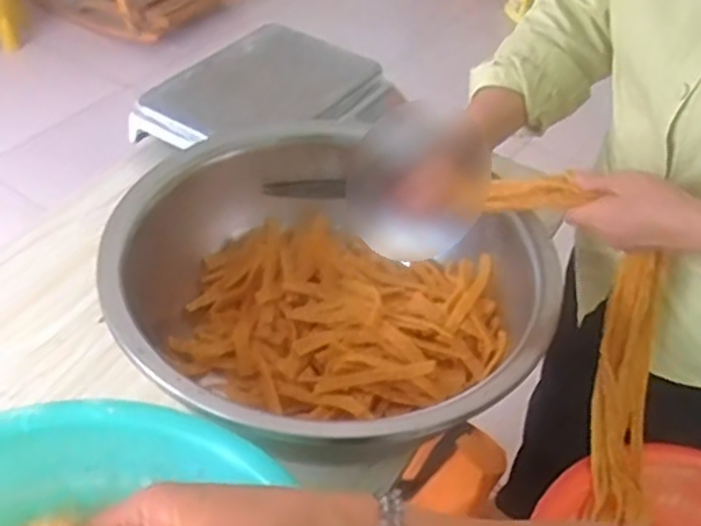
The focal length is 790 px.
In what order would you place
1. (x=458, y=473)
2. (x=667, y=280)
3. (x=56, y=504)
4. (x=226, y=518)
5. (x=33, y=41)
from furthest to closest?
(x=33, y=41), (x=458, y=473), (x=667, y=280), (x=56, y=504), (x=226, y=518)

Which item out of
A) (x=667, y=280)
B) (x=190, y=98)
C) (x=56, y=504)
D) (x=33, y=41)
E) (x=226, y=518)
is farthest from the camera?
(x=33, y=41)

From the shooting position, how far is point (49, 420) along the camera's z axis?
627 mm

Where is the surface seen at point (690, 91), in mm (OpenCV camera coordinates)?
(301, -151, 707)

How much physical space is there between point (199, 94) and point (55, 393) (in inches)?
18.93

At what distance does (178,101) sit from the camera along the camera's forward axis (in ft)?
3.599

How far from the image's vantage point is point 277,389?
2.740ft

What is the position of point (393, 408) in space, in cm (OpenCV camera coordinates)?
(4.4, 15.1, 81.5)

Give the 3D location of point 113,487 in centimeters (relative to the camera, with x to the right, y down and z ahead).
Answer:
(-20.1, 19.0, 65.6)

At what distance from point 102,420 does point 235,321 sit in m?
0.286

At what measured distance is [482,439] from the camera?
132.9 cm

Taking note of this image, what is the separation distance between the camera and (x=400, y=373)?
83.1cm

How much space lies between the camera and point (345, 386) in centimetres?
82.1

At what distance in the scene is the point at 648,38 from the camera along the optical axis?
0.764 meters

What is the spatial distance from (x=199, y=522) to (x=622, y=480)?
0.719 metres

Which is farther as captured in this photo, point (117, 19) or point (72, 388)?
point (117, 19)

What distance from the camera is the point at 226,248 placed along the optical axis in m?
0.971

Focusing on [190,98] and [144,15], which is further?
[144,15]

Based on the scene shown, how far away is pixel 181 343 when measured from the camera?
33.74 inches

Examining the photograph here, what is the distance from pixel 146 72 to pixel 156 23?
166mm

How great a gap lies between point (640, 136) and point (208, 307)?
51.1cm

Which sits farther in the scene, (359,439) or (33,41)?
(33,41)

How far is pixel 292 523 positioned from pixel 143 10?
2589mm
